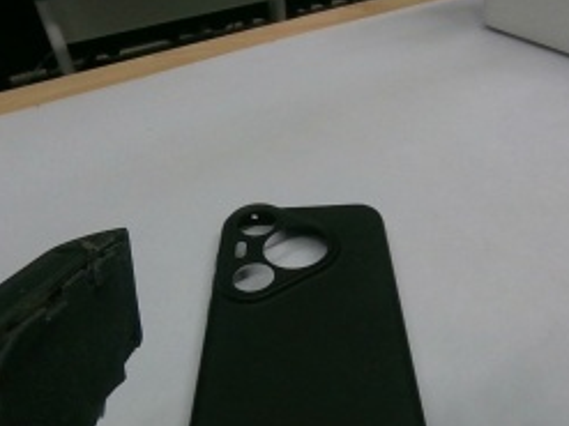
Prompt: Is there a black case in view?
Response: Yes

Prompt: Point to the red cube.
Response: No red cube in view, so I can't say.

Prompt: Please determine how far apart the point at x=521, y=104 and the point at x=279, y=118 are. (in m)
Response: approx 0.169 metres

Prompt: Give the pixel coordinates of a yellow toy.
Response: This image doesn't seem to have a yellow toy in it.

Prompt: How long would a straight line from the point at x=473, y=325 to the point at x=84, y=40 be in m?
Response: Best guess: 1.716 metres.

